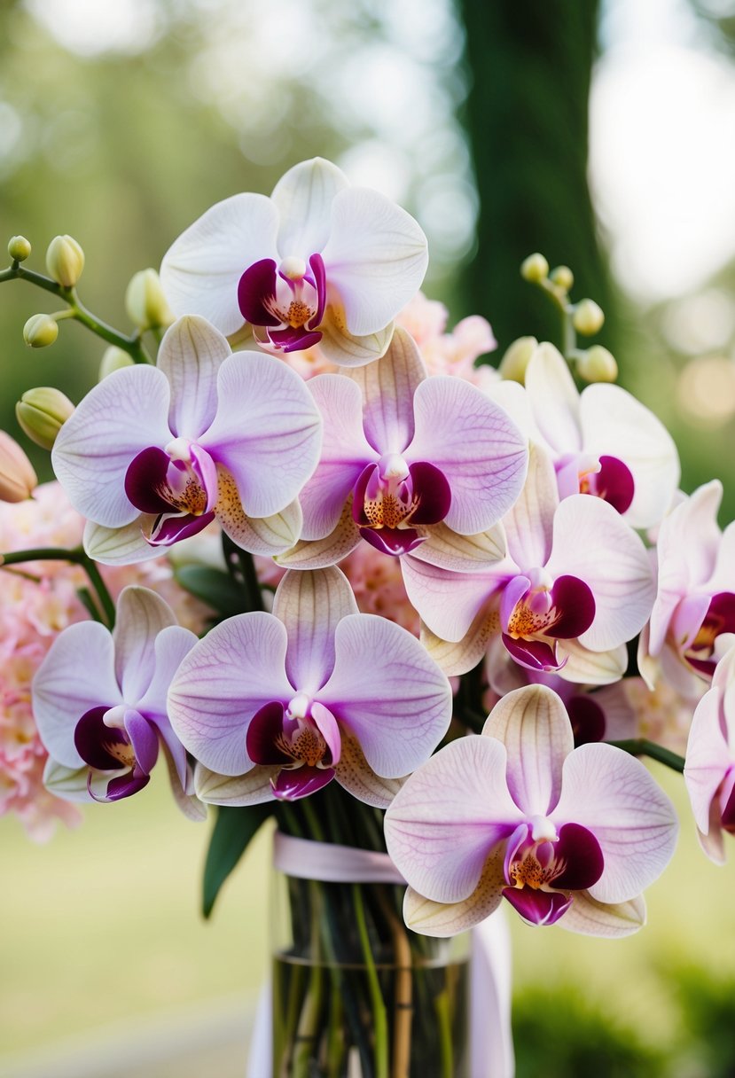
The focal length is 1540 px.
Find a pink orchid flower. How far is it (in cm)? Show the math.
Location: (529, 826)
Endpoints: (387, 828), (676, 826)
Size in pixels = sqrt((676 - 387)**2 + (828 - 826)**2) = 289 px
Physical size ~ 9.3 cm
Depth = focal length * physical size / size in pixels = 1540 * 9.3 / 289 = 49.6 cm
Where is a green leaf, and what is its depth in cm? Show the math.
Location: (230, 845)
Endpoints: (201, 909), (250, 805)
Size in pixels = sqrt((250 - 201)**2 + (909 - 805)**2) = 115 px
Physical size ~ 4.3 cm
Depth = focal length * physical size / size in pixels = 1540 * 4.3 / 115 = 57.6 cm
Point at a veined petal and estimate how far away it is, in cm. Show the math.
Location: (229, 689)
Endpoints: (196, 758), (263, 613)
Size in pixels = sqrt((263 - 196)**2 + (758 - 613)**2) = 160 px
Physical size ~ 5.1 cm
Depth = focal length * physical size / size in pixels = 1540 * 5.1 / 160 = 49.1 cm
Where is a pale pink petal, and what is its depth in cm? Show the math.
Location: (388, 693)
Endpoints: (355, 615), (416, 767)
Size in pixels = sqrt((416 - 355)**2 + (767 - 615)**2) = 164 px
Physical size ~ 5.2 cm
Depth = focal length * physical size / size in pixels = 1540 * 5.2 / 164 = 48.8 cm
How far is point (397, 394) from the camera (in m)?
0.51
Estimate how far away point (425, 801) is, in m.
0.49
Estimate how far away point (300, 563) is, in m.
0.49
